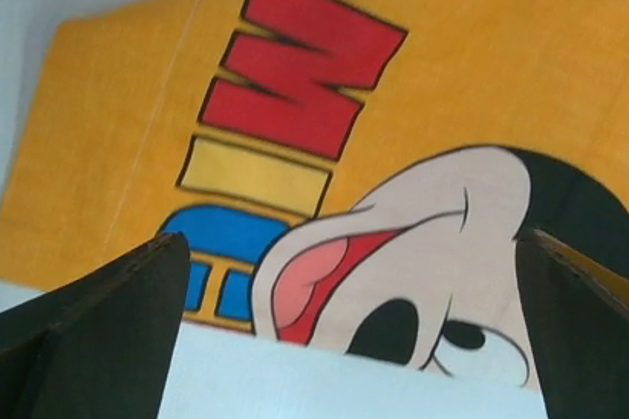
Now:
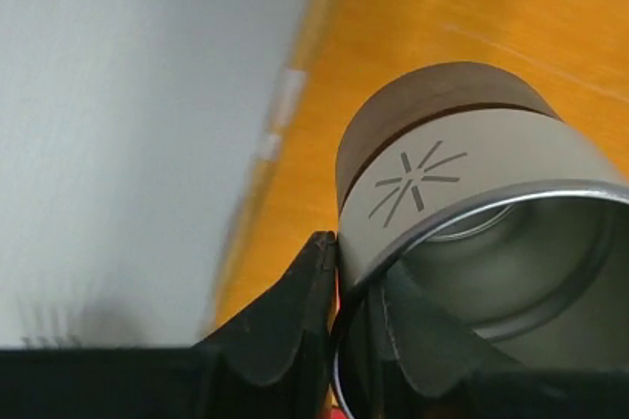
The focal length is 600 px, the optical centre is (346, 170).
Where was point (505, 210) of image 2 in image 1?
out of view
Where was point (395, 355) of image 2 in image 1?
on the gripper
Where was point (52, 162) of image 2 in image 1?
out of view
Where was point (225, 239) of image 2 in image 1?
out of view
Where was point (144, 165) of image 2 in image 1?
out of view
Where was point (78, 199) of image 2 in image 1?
out of view
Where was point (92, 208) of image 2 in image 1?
out of view
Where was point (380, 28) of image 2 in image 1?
out of view
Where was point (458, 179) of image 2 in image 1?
out of view
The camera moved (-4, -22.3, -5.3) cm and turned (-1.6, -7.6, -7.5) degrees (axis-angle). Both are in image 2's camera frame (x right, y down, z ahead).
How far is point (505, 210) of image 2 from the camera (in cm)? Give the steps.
In image 1: out of view, so can't triangulate
Depth by eye ~ 16.9 cm
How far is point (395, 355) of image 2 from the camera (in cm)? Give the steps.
In image 1: it moves with the camera, so can't triangulate
Depth by eye ~ 7.5 cm
